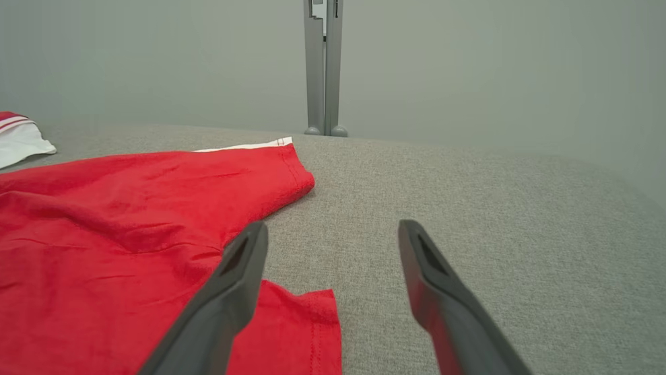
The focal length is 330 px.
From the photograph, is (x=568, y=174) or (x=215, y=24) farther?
(x=215, y=24)

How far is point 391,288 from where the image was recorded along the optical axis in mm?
229

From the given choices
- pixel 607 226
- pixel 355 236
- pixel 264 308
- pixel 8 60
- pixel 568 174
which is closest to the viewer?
pixel 264 308

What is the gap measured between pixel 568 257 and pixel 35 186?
0.451 meters

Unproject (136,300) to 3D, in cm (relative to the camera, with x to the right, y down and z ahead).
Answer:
(-12.8, 7.4, 20.7)

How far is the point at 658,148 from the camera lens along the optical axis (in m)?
0.674

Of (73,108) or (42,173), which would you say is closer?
(42,173)

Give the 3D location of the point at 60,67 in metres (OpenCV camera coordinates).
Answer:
(-0.656, -0.290, 0.772)

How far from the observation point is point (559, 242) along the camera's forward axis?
28.0 cm

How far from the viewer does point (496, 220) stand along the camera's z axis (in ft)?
0.979

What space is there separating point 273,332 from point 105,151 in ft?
1.082

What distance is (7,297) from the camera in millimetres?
200

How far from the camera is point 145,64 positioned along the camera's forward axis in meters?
0.736

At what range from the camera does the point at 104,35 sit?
714 millimetres

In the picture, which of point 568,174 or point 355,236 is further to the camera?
point 568,174

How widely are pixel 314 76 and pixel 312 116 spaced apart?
8.8 centimetres

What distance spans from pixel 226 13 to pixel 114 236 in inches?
22.29

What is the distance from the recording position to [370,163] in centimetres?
38.0

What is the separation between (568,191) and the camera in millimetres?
350

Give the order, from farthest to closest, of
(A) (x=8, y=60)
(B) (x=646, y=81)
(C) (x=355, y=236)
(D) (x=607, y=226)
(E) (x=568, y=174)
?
(A) (x=8, y=60)
(B) (x=646, y=81)
(E) (x=568, y=174)
(D) (x=607, y=226)
(C) (x=355, y=236)

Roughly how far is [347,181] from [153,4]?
61.7 centimetres

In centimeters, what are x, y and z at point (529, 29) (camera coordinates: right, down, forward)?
(34.9, -28.1, 60.5)

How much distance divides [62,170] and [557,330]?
0.416 metres
